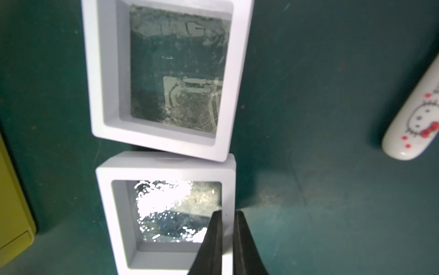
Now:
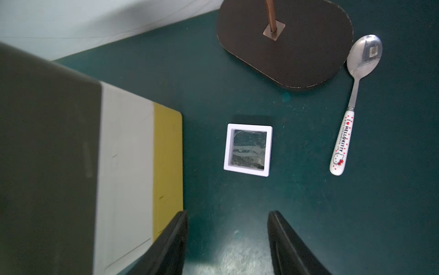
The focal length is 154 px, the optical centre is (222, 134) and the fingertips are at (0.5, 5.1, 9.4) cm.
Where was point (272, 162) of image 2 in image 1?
[240, 117]
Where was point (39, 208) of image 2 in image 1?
out of view
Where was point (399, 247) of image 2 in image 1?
out of view
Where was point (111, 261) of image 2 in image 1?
out of view
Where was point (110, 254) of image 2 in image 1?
out of view
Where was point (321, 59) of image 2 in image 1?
out of view
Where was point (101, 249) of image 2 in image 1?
out of view
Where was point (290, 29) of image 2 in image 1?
out of view
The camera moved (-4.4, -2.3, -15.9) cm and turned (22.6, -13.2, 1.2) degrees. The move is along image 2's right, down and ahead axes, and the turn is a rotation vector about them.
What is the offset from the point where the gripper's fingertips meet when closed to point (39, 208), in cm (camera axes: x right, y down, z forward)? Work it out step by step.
Same point in image 1: out of view, so can't triangulate
Depth by eye ~ 10.8 cm
Right of the camera ~ -12.8 cm
Down from the camera ~ 4.8 cm
From the fingertips = (right, down, depth) - fingertips = (-12.8, 4.8, 10.8) - (0.5, 5.1, 9.4) = (-13.3, -0.3, 1.4) cm
If I closed now, would that point be between the fingertips? no
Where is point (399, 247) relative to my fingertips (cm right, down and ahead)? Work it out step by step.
Same point in image 1: out of view, so can't triangulate
Depth by eye ~ 18.6 cm
Right of the camera ~ 21.5 cm
Down from the camera ~ 12.8 cm
From the fingertips = (right, down, depth) - fingertips = (21.5, 12.8, 18.6) - (0.5, 5.1, 9.4) = (21.0, 7.7, 9.2) cm
If I closed now, would that point be between the fingertips? no
